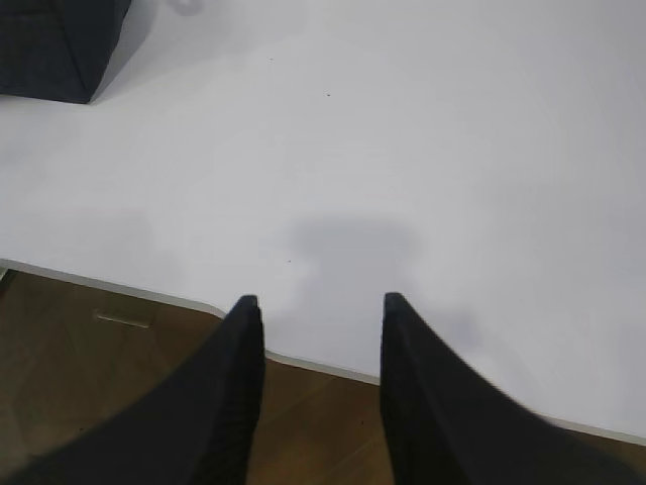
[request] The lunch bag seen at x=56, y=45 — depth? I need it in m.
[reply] Its depth is about 0.366 m.
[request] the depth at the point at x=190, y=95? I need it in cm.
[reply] 46.4 cm or so.
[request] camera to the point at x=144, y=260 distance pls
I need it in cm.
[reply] Roughly 36.9 cm.
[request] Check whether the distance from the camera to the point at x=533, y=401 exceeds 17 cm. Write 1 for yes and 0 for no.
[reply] 1
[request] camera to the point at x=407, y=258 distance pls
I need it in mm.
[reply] 387 mm, roughly.
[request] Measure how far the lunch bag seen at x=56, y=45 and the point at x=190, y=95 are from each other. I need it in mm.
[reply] Looks like 122 mm.
